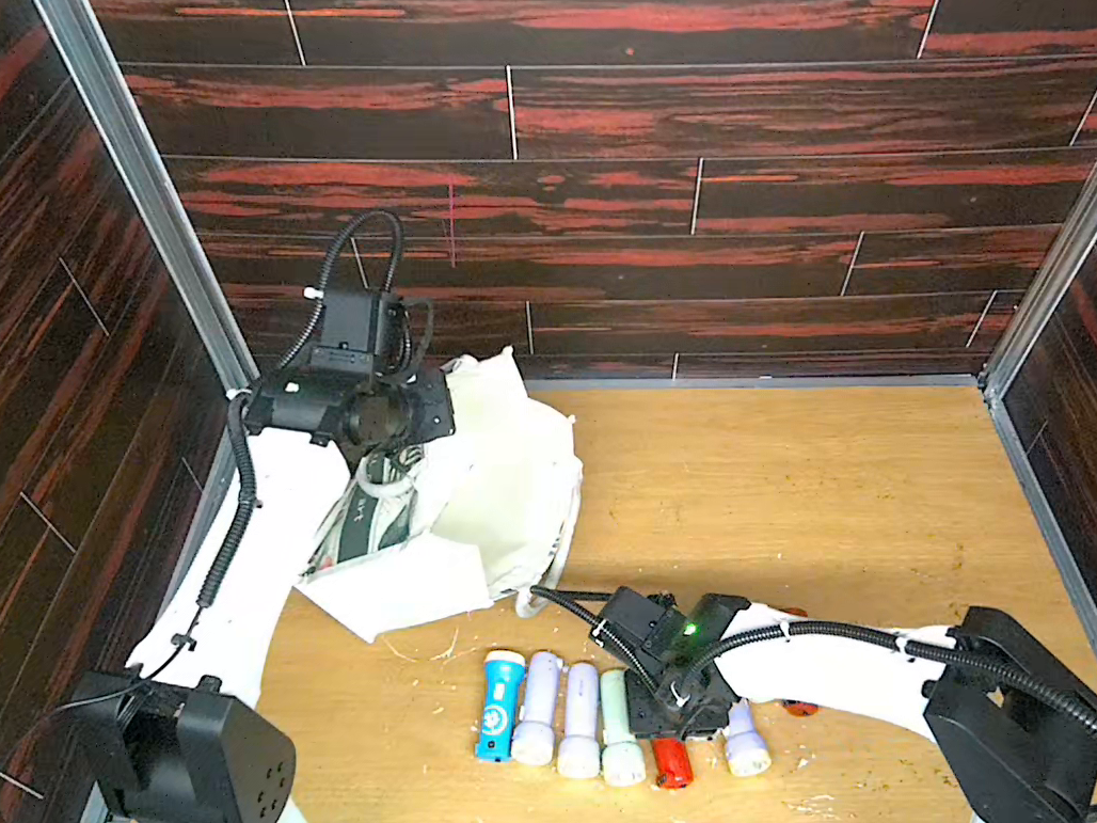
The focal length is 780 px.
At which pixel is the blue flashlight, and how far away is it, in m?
(503, 680), 0.884 m
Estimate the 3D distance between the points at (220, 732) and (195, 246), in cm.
84.2
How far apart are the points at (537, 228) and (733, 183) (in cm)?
25.3
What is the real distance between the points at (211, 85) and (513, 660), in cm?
73.6
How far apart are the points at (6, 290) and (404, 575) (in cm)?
46.8
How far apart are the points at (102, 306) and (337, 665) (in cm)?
49.6
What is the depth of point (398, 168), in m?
0.956
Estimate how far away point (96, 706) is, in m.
0.426
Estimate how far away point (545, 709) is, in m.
0.866
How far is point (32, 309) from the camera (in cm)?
78.3
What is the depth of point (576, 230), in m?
1.016
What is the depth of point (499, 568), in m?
0.857
